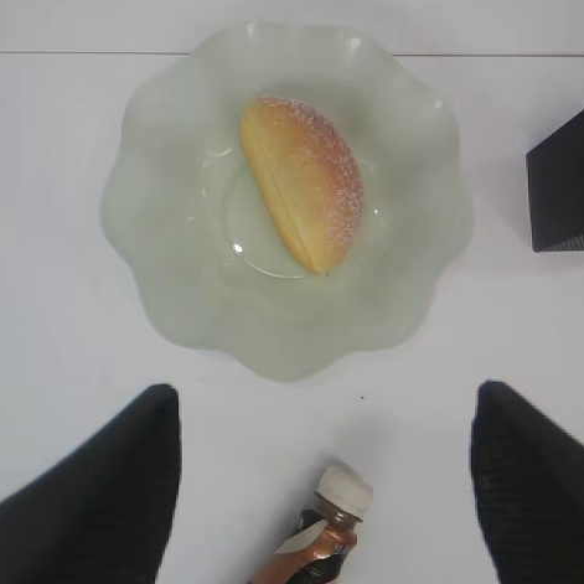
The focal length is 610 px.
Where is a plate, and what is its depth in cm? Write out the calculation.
Pixel: (165, 287)
Edge pixels: (122, 133), (454, 258)
Apparent size = sqrt((454 - 122)^2 + (258 - 133)^2) = 355 px
Real size: about 21.2 cm
Depth = focal length * real size / apparent size = 610 * 21.2 / 355 = 36.4 cm
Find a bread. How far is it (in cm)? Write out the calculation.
Pixel: (301, 181)
Edge pixels: (271, 96), (344, 258)
Apparent size = sqrt((344 - 271)^2 + (258 - 96)^2) = 178 px
Real size: about 11.0 cm
Depth = focal length * real size / apparent size = 610 * 11.0 / 178 = 37.7 cm
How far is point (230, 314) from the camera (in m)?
0.376
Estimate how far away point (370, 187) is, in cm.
42.3
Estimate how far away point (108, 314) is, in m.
0.402
